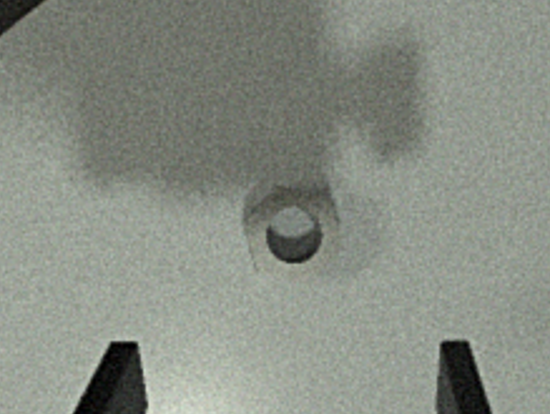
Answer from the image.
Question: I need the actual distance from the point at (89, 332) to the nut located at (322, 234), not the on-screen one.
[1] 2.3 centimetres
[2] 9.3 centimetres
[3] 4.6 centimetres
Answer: [2] 9.3 centimetres

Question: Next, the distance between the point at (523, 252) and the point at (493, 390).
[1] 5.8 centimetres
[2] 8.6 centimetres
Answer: [1] 5.8 centimetres

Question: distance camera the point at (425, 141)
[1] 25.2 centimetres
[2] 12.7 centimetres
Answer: [1] 25.2 centimetres

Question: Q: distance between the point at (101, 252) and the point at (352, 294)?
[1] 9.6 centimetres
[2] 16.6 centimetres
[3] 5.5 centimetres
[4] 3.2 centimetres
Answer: [1] 9.6 centimetres

